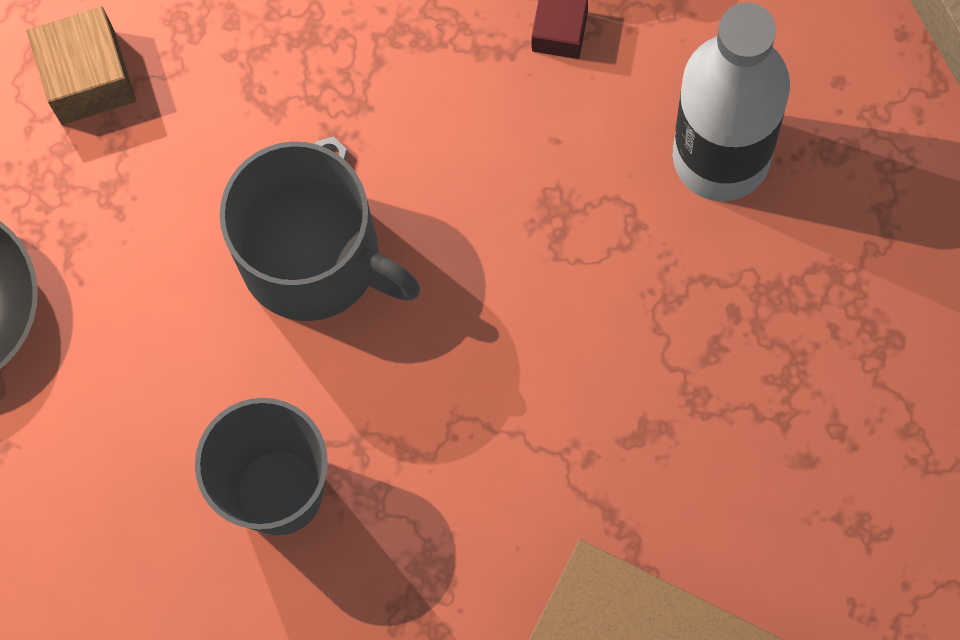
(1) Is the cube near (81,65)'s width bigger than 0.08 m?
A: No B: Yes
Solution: A: No
